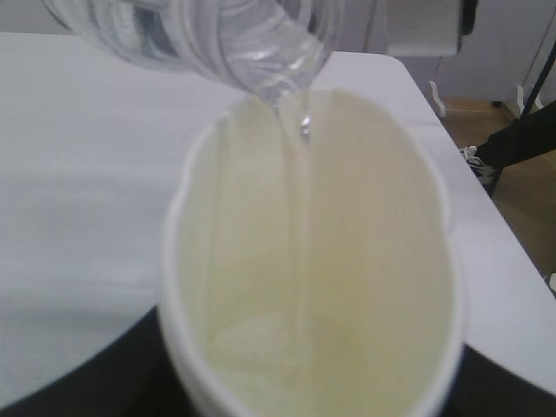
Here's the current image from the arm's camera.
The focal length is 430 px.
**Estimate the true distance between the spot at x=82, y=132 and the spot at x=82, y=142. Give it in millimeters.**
14 millimeters or so.

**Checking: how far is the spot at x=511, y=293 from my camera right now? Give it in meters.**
That's 0.223 meters.

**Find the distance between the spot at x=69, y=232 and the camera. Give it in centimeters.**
It's 23.5 centimeters away.

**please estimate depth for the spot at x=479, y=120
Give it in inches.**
Approximately 80.4 inches.

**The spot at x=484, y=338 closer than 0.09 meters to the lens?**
no

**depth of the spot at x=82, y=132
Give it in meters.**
About 0.314 meters from the camera.

